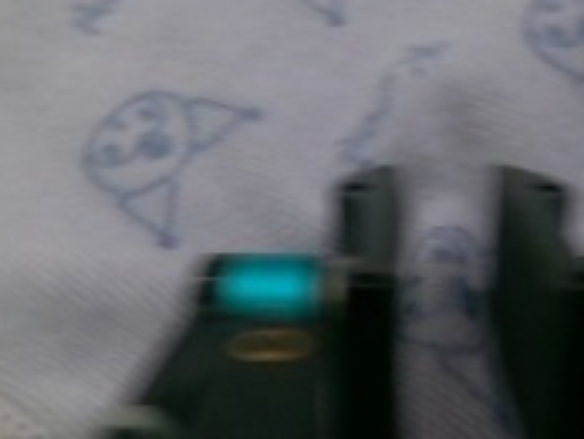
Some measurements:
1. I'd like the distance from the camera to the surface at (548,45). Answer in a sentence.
The distance between the lens and the surface at (548,45) is 12.9 centimetres.
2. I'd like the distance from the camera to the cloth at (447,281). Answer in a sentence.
The distance between the lens and the cloth at (447,281) is 10.5 centimetres.
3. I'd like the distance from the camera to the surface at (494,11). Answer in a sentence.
The distance between the lens and the surface at (494,11) is 13.6 centimetres.
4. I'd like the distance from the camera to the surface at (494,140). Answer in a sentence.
The distance between the lens and the surface at (494,140) is 11.9 centimetres.
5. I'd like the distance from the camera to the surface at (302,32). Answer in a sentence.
The distance between the lens and the surface at (302,32) is 14.0 centimetres.
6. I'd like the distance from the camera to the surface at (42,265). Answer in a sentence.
The distance between the lens and the surface at (42,265) is 10.1 centimetres.
